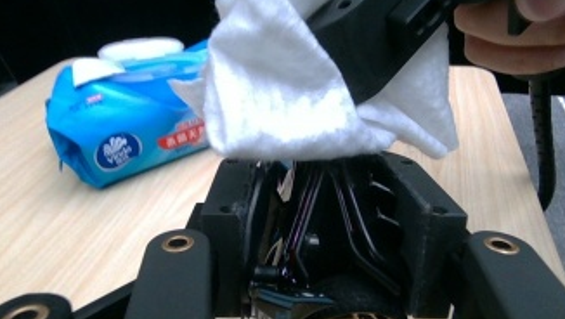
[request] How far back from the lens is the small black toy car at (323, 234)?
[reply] 0.080 metres
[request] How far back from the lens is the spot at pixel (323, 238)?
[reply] 0.080 metres
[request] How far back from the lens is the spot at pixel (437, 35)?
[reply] 0.097 metres
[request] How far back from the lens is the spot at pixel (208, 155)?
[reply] 0.339 metres
